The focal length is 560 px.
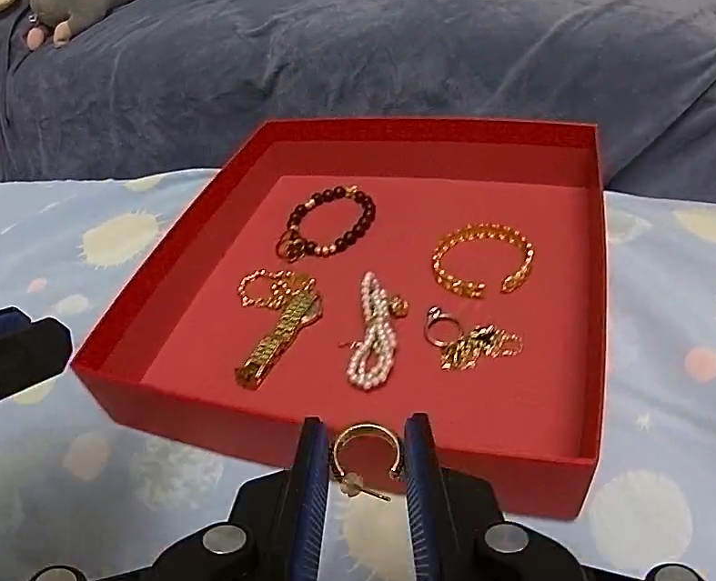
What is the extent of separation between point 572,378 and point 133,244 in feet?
1.046

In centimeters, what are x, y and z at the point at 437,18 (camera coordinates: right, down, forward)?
(11.0, -38.2, 71.6)

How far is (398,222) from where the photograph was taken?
0.363 meters

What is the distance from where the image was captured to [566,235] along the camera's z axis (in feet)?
1.064

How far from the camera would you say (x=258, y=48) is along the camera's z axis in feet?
2.660

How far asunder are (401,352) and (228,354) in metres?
0.096

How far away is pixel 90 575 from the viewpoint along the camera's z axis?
21.0 centimetres

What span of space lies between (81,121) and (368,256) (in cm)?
89.2

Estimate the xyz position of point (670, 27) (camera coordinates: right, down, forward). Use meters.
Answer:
(0.423, -0.356, 0.614)

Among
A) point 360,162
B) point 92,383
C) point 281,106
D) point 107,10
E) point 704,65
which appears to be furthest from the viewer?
point 107,10

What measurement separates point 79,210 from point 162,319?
0.671 ft

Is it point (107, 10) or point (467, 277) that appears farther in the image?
point (107, 10)

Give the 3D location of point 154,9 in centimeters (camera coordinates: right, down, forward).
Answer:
(-40.6, -55.7, 96.1)

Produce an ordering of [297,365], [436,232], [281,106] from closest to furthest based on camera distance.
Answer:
[297,365] → [436,232] → [281,106]

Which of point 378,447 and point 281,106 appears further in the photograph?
point 281,106

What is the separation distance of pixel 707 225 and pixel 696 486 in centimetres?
19.5

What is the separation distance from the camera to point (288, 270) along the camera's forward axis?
0.346 meters

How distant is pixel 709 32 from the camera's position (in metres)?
0.597

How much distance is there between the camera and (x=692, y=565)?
0.176m

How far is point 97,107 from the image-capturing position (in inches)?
37.18

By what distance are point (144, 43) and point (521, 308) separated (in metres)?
0.879

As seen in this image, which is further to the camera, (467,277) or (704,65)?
(704,65)

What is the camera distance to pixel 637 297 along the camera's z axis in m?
0.279
